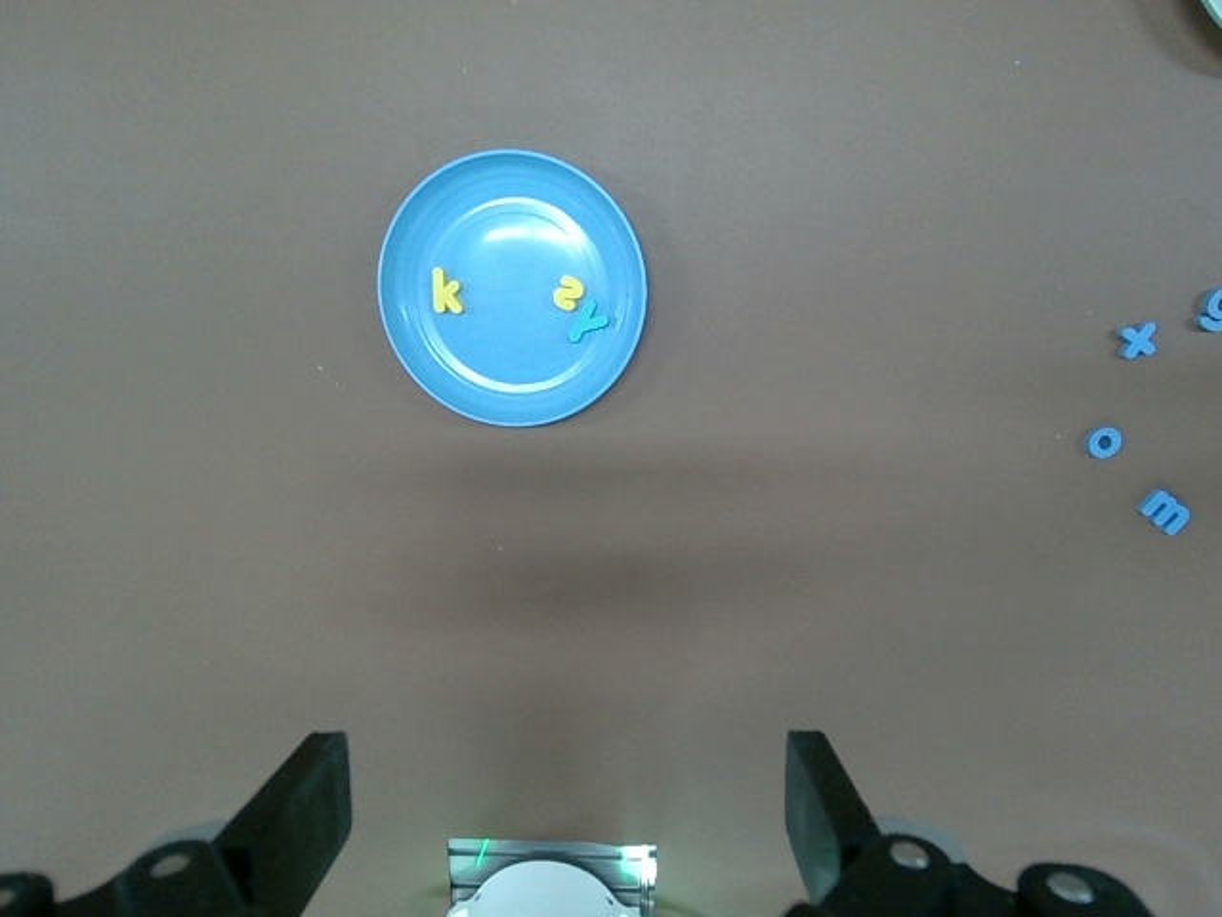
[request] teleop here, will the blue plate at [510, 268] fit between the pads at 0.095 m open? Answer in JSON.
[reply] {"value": false}
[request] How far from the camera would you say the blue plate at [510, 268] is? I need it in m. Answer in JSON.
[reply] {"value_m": 0.554}
